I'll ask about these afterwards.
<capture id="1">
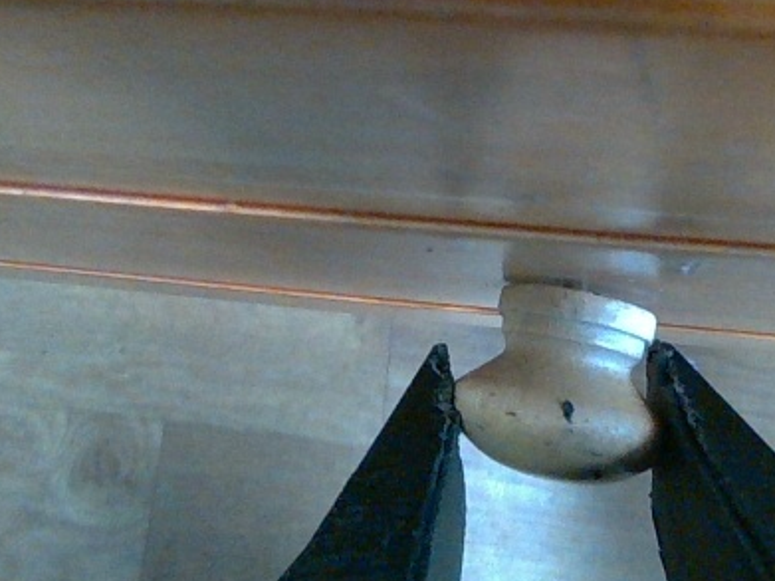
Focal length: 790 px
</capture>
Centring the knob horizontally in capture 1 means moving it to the left.
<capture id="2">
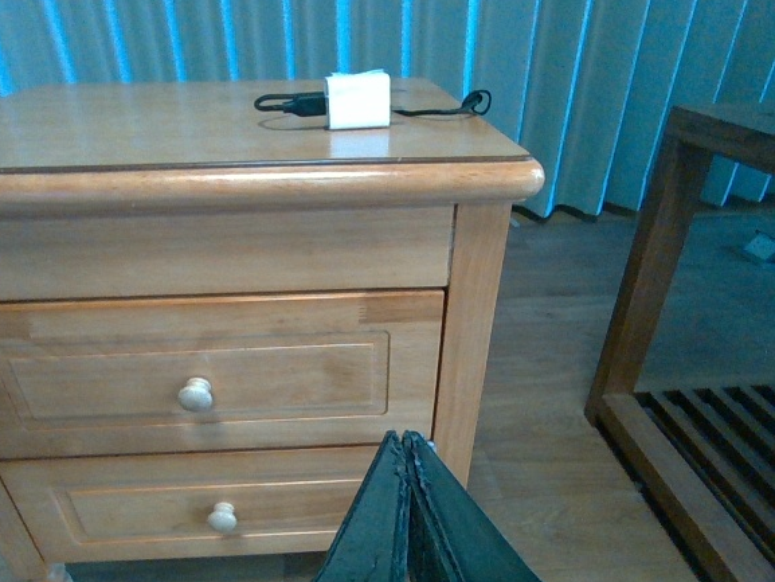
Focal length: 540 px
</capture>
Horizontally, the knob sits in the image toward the left.
